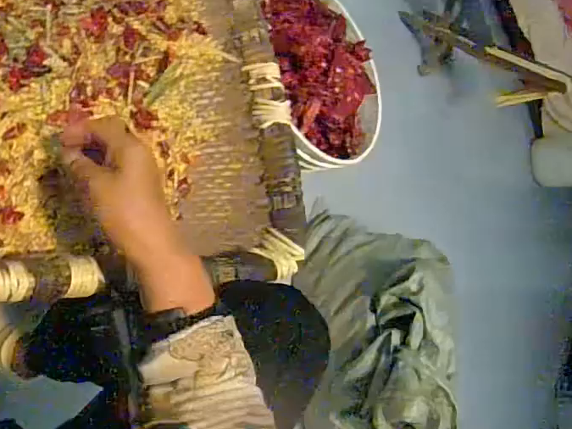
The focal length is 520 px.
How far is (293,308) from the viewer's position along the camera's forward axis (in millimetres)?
525

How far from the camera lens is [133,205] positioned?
380 mm

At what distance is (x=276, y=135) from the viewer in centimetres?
59.2

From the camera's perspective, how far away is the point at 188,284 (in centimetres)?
37.5

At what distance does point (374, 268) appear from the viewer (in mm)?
1007

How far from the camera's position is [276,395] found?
0.479 m

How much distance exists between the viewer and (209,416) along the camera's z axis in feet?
1.116

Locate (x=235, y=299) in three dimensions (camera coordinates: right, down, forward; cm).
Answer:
(-4.9, 8.3, 50.6)

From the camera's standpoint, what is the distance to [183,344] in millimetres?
356

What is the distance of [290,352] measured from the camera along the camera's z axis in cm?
50.1
